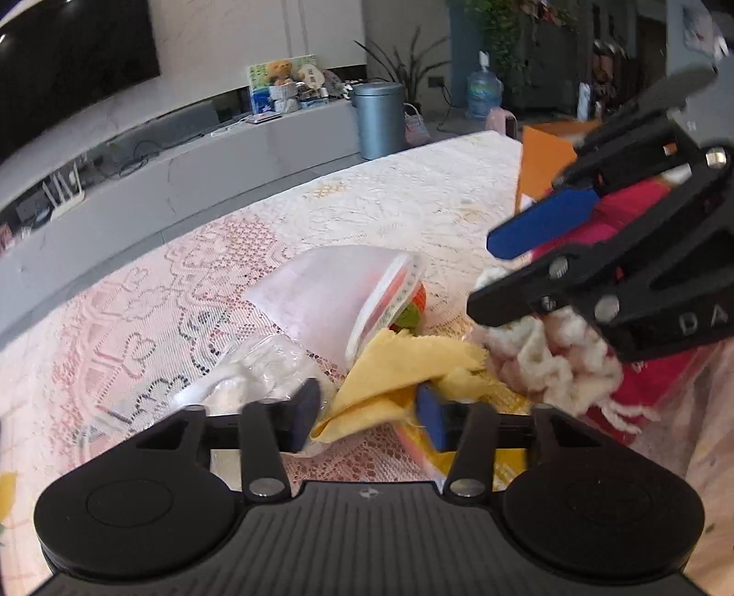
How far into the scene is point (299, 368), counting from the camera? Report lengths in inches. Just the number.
6.4

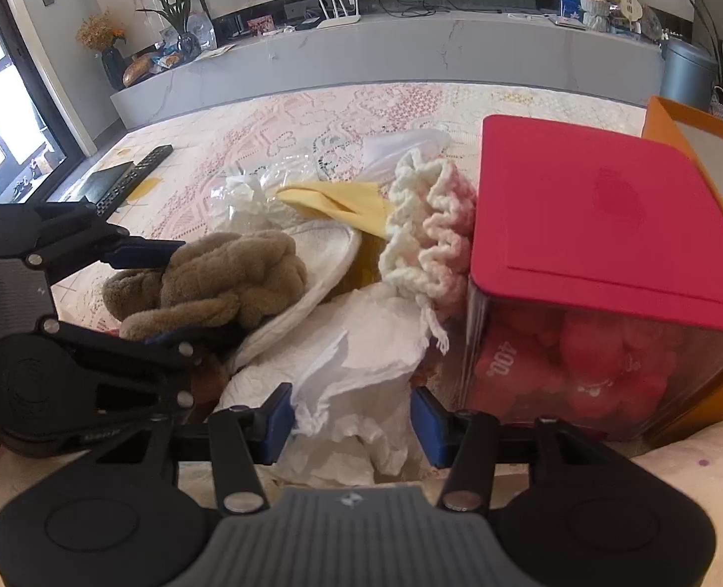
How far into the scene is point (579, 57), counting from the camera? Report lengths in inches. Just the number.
43.4

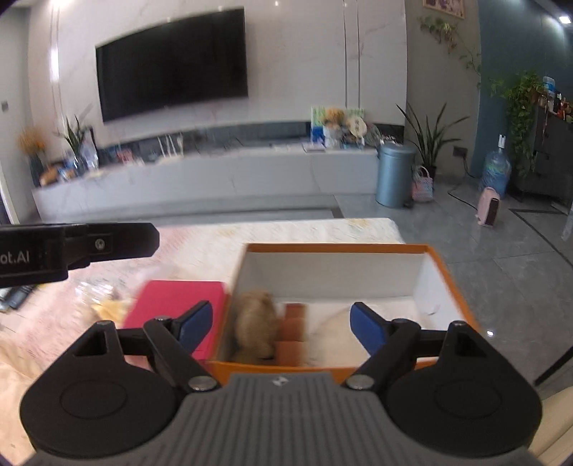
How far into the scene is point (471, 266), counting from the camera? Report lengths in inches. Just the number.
43.2

